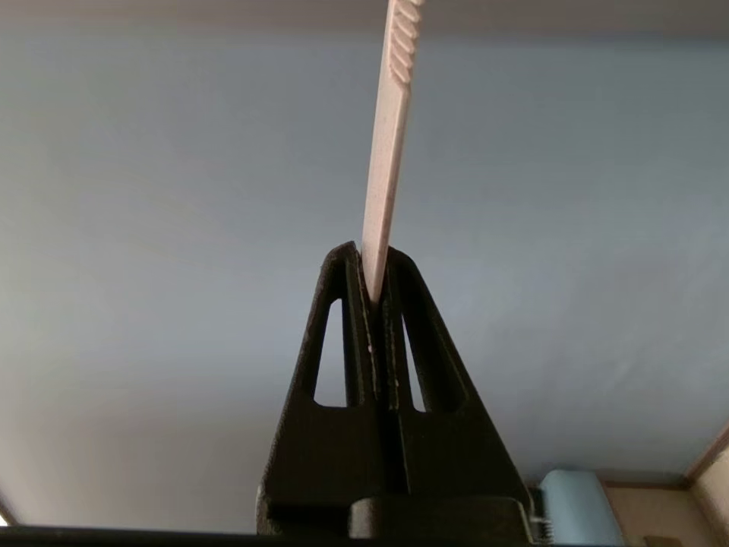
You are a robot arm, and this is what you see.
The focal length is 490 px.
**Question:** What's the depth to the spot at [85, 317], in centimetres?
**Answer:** 96.9 centimetres

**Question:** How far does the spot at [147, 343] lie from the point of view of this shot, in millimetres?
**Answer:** 1021 millimetres

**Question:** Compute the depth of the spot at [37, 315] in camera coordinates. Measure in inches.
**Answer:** 37.5 inches

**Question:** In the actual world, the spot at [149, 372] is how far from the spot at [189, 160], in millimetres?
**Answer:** 536 millimetres

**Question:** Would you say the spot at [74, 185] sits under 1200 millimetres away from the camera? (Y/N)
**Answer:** Y

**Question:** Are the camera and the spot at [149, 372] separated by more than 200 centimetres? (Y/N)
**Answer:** N

